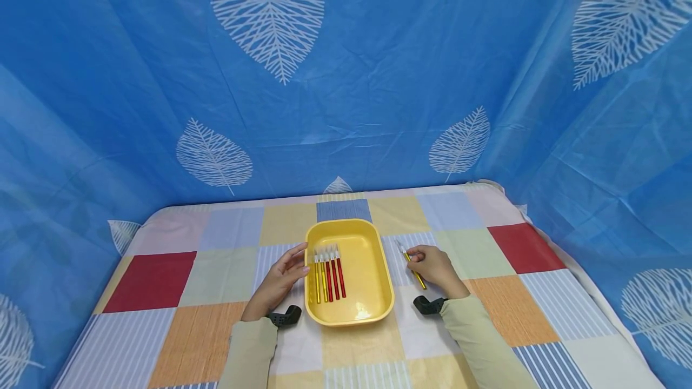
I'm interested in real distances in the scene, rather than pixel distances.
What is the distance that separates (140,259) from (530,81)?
0.984m

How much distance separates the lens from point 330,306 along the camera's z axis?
506 mm

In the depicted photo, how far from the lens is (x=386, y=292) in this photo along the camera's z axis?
51.7 cm

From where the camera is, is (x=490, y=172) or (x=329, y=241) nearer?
(x=329, y=241)

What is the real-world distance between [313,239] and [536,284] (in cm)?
49.2

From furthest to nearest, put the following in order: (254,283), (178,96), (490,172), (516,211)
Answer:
(490,172) → (516,211) → (254,283) → (178,96)

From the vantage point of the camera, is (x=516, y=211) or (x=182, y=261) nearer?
(x=182, y=261)

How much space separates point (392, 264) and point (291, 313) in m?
0.244

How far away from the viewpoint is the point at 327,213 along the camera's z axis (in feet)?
2.281

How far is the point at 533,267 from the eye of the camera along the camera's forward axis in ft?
1.864

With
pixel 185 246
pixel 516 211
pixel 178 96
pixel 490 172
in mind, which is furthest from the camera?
pixel 490 172

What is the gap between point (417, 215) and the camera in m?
0.684

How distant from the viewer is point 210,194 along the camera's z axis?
707 mm

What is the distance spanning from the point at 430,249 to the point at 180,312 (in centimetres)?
52.2

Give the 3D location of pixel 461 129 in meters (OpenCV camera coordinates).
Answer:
(0.288, -0.177, 0.621)

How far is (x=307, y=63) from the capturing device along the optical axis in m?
0.465

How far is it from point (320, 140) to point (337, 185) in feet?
0.582

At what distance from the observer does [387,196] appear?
738 mm

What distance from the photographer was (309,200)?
28.59 inches

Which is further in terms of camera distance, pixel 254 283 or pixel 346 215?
pixel 346 215

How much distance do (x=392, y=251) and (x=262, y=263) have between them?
303mm

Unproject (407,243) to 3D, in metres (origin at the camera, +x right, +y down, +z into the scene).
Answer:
(0.155, 0.131, 0.615)

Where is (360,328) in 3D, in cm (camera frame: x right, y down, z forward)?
(3.3, 27.9, 47.8)
